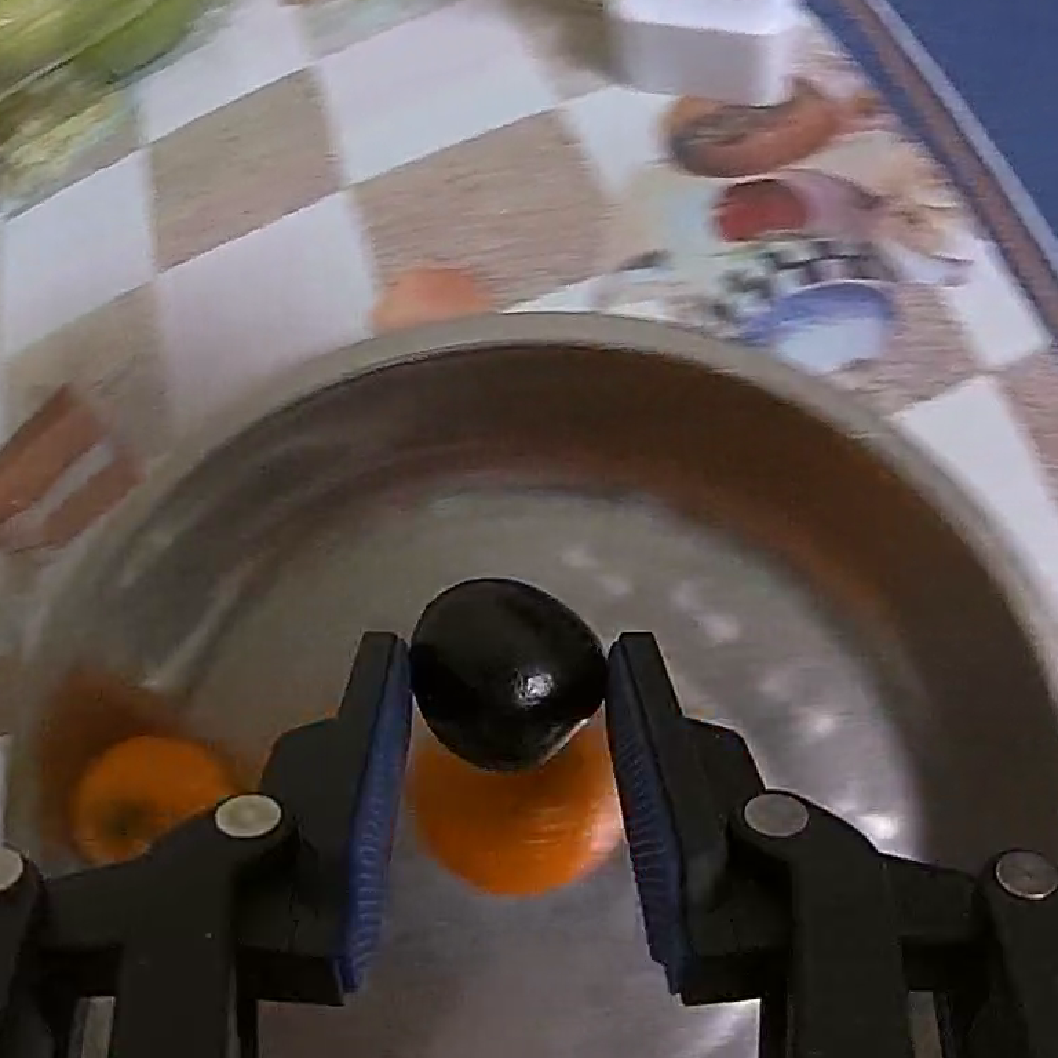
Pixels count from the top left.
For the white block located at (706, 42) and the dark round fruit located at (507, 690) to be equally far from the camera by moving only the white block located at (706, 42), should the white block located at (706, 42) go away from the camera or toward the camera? toward the camera
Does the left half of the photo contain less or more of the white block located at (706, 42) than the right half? less
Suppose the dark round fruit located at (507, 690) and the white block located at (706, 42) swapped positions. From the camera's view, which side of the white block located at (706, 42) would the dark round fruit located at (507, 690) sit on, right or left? right
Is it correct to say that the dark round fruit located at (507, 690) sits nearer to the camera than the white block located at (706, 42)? yes
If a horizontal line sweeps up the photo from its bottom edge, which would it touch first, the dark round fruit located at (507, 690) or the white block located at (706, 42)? the dark round fruit
